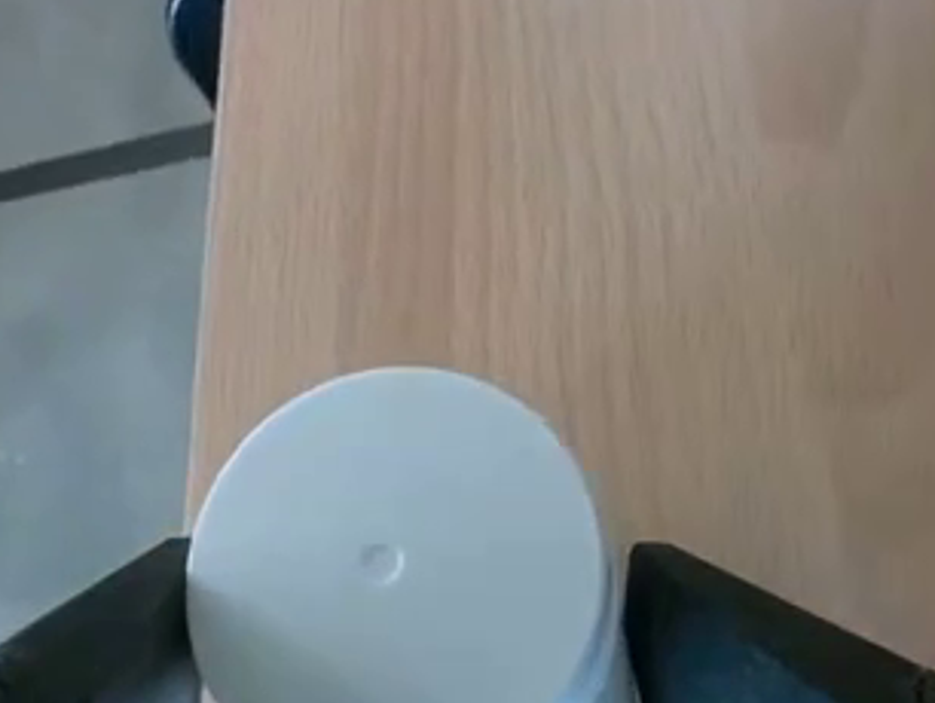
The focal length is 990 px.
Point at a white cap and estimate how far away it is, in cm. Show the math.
Position in the image: (404, 597)
Opposite edges: (192, 646), (592, 512)
Size in pixels = √((592 − 192)² + (646 − 512)²) = 422 px
Real size ≈ 3.7 cm
Depth = focal length × real size ÷ size in pixels = 990 × 3.7 ÷ 422 = 8.7 cm
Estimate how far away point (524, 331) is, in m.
0.183
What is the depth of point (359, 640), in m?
0.084
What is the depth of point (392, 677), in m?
0.083
